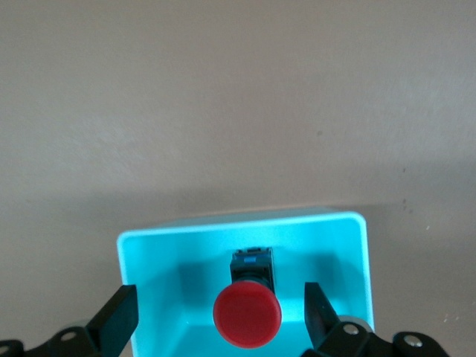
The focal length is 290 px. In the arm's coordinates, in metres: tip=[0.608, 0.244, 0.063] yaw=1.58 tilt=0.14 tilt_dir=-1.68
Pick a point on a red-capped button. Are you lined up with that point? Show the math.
Red-capped button: pixel (248, 312)
Spot straight below the gripper: (222, 290)
Gap right in the image ≈ 0.015 m
Gap up in the image ≈ -0.009 m
Image right, in the arm's axes = (cos(yaw), sin(yaw)) = (cos(1.58), sin(1.58)) = (-0.009, 1.000)
Image up, in the arm's axes = (-sin(yaw), cos(yaw)) = (-1.000, -0.009)
Move = gap right · image right + gap up · image up = 0.015 · (-0.009, 1.000) + (-0.009) · (-1.000, -0.009) = (0.009, 0.015) m
Target = tip + move = (0.608, 0.244) + (0.009, 0.015) = (0.617, 0.259) m
Distance to move = √(0.009² + 0.015²) = 0.017 m
Lined up (within 0.02 m)? 0.017 < 0.02, so yes
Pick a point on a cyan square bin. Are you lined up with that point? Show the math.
Cyan square bin: pixel (357, 245)
Spot straight below the gripper: (222, 290)
Gap right in the image ≈ 0.076 m
Gap up in the image ≈ 0.024 m
Image right, in the arm's axes = (cos(yaw), sin(yaw)) = (cos(1.58), sin(1.58)) = (-0.009, 1.000)
Image up, in the arm's axes = (-sin(yaw), cos(yaw)) = (-1.000, -0.009)
Move = gap right · image right + gap up · image up = 0.076 · (-0.009, 1.000) + 0.024 · (-1.000, -0.009) = (-0.025, 0.076) m
Target = tip + move = (0.608, 0.244) + (-0.025, 0.076) = (0.583, 0.320) m
Distance to move = √((-0.025)² + 0.076²) = 0.080 m
Lined up (within 0.02 m)? 0.080 ≥ 0.02, so no
